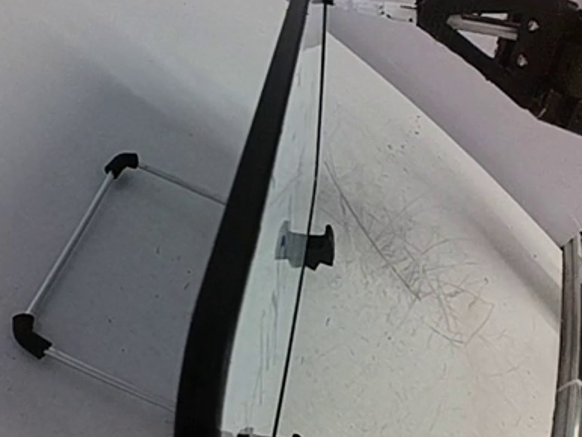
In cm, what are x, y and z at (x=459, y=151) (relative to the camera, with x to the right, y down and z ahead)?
(23.5, -9.1, 68.6)

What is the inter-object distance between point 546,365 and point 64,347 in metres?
0.47

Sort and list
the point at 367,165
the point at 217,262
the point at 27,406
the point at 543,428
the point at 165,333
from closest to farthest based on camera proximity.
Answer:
1. the point at 217,262
2. the point at 27,406
3. the point at 165,333
4. the point at 543,428
5. the point at 367,165

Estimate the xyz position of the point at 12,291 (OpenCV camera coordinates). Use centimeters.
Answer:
(-15.1, 4.1, 25.0)

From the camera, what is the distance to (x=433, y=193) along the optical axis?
22.38 inches

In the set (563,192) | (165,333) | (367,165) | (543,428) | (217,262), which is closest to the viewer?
(217,262)

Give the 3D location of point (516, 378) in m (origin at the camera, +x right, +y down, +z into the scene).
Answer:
(0.219, 0.151, 0.447)

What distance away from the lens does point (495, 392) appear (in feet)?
1.37

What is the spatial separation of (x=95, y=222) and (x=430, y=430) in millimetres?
280

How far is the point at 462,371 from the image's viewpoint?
1.349 feet

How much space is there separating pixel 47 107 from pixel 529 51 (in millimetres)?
327

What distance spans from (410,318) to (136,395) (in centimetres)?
24.2

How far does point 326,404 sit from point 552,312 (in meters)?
0.38

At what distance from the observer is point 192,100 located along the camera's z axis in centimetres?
44.2

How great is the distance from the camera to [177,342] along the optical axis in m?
0.29

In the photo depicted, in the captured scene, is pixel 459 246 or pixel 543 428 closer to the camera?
pixel 543 428

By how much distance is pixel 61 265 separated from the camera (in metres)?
0.28

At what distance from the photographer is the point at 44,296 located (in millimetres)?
261

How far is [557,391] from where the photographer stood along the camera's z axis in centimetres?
47.6

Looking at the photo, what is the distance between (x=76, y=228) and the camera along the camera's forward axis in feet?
0.98

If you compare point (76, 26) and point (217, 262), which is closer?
point (217, 262)

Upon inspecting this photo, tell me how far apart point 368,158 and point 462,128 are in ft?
0.82

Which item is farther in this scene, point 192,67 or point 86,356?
point 192,67
